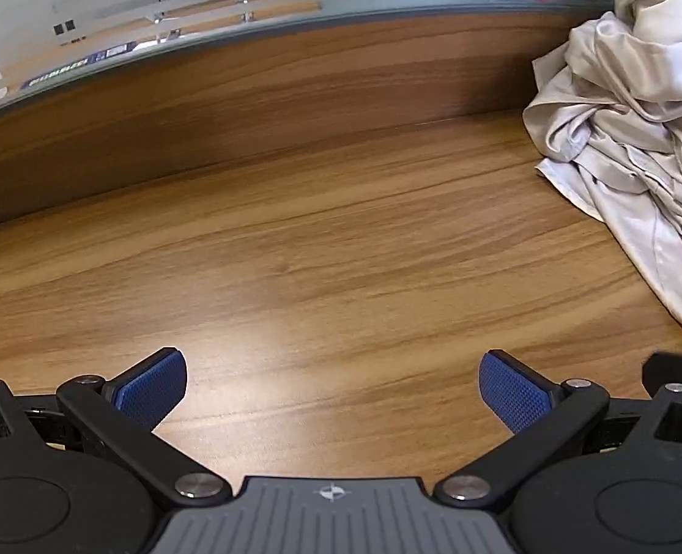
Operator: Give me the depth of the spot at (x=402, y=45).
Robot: 41.2 centimetres.
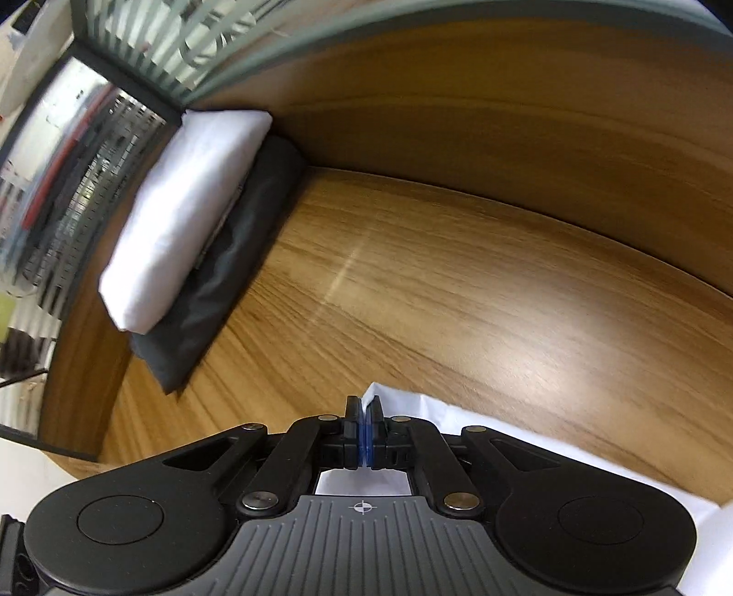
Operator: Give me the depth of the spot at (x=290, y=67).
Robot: 18.3 centimetres.
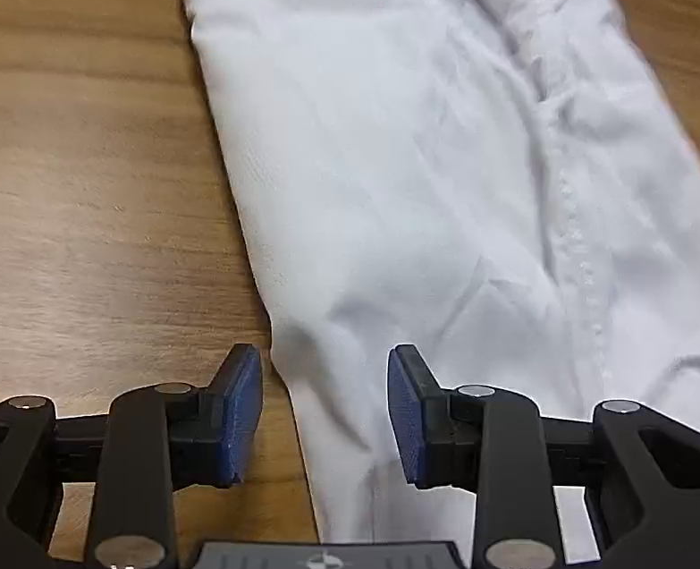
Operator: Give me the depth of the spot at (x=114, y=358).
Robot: 19.5 centimetres.
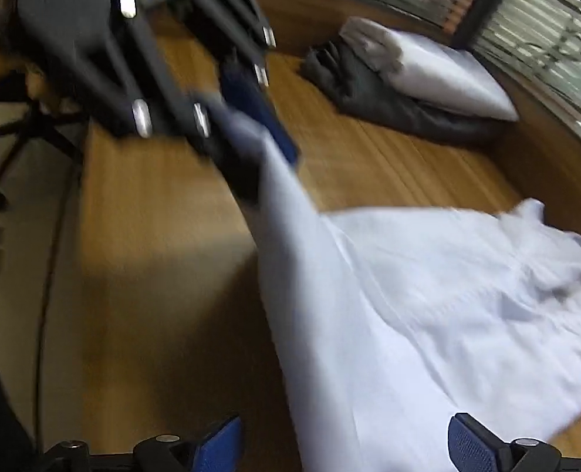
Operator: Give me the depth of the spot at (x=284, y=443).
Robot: 22.6 centimetres.
